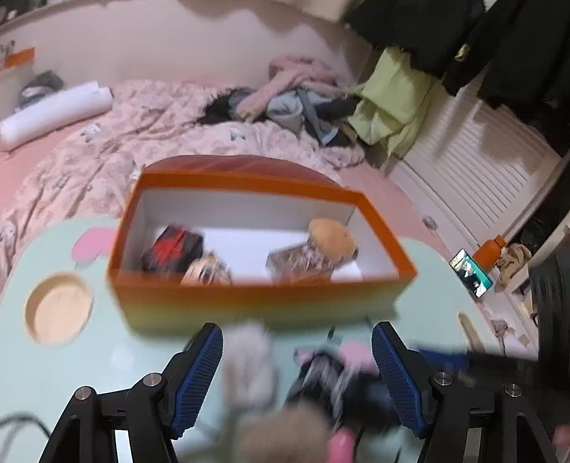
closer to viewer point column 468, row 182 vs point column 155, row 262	Point column 155, row 262
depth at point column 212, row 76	111 cm
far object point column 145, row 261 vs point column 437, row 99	Point column 437, row 99
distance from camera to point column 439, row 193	84 cm
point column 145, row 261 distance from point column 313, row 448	18 cm
